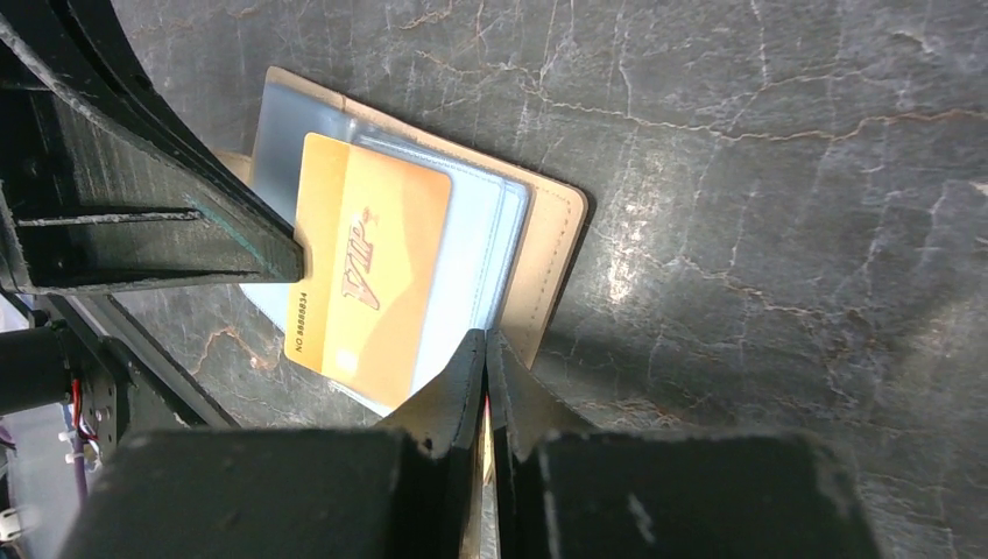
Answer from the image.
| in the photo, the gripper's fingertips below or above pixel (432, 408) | above |
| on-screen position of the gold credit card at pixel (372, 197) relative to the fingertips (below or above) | above |
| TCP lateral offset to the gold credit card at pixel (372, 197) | 37 mm to the left |
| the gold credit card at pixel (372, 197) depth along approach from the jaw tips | 40 mm |
